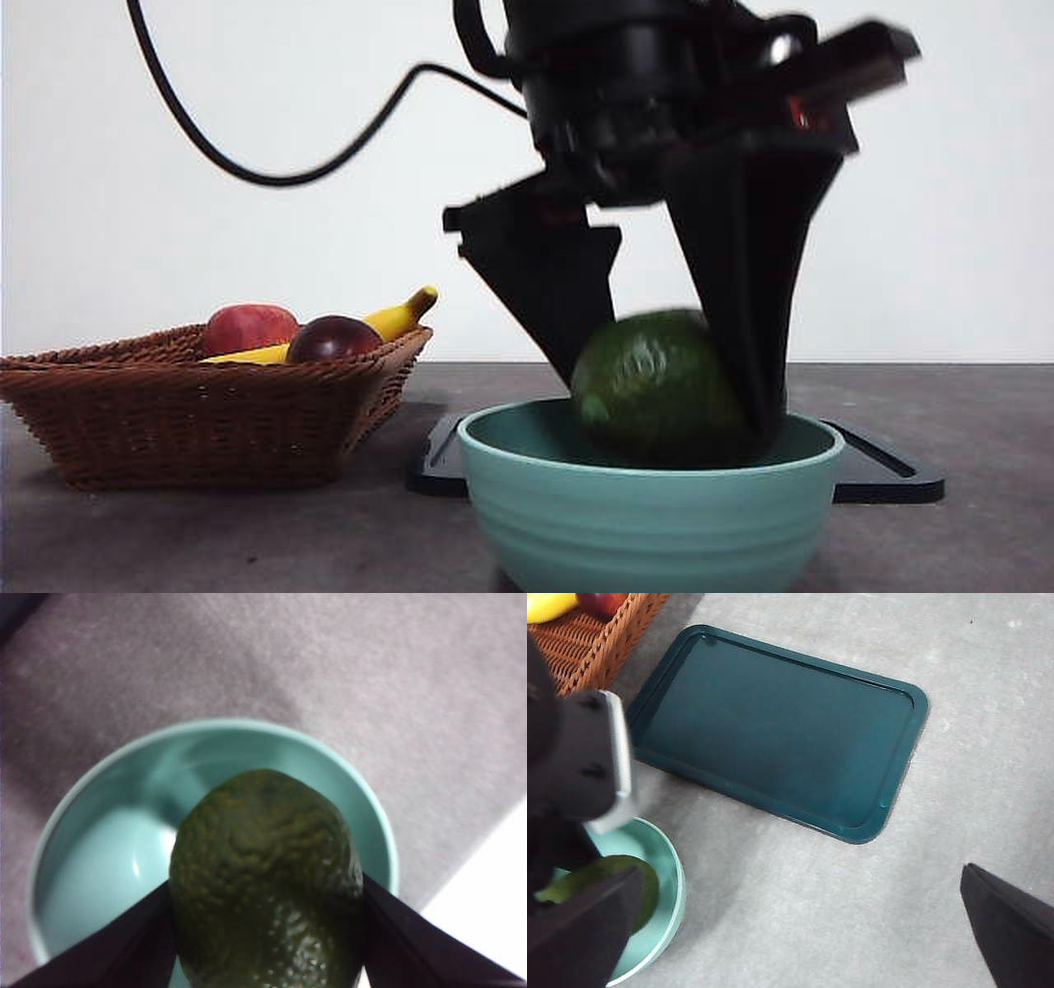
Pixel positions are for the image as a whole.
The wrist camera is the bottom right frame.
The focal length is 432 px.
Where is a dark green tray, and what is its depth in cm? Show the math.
Location: (774, 727)
Endpoints: (650, 676), (905, 773)
Apparent size = √((905 - 650)² + (773 - 676)²) = 273 px
Actual size ≈ 27.5 cm
Distance = focal length × actual size / apparent size = 432 × 27.5 / 273 = 43.5 cm
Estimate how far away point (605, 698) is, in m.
0.204
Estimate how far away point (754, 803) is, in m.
0.377
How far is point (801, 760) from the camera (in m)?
0.393
